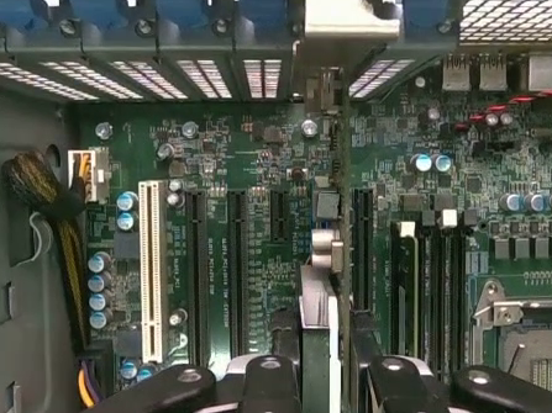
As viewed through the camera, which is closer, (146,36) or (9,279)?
(146,36)

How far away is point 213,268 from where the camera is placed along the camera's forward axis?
241mm

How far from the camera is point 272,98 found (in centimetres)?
22.2

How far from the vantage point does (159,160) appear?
9.29 inches

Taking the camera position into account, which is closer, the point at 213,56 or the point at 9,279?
the point at 213,56

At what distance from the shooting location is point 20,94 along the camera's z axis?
0.188m

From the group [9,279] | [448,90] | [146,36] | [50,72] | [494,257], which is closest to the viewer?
[146,36]

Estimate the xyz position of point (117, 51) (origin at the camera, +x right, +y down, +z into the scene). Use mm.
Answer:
(-43, -42, 130)

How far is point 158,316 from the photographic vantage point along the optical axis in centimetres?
23.0

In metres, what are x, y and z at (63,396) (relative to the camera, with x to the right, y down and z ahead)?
(-0.098, 0.087, 0.230)

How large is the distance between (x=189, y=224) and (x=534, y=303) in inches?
6.84

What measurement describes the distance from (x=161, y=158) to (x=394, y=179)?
0.375 feet

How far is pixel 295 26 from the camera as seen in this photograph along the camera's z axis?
0.127 m

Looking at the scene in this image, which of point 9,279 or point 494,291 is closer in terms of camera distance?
point 9,279

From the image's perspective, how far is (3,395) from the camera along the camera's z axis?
0.182 meters

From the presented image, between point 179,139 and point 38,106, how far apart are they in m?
0.063

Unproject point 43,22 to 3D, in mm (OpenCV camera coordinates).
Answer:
(-59, -47, 123)

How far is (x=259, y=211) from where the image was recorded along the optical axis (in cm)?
23.9

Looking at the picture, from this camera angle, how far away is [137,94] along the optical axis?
207 mm

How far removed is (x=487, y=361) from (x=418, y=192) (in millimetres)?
93

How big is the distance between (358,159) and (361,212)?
0.086ft

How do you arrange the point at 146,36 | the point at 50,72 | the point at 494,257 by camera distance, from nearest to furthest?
the point at 146,36 < the point at 50,72 < the point at 494,257

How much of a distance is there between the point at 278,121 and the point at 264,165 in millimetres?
23
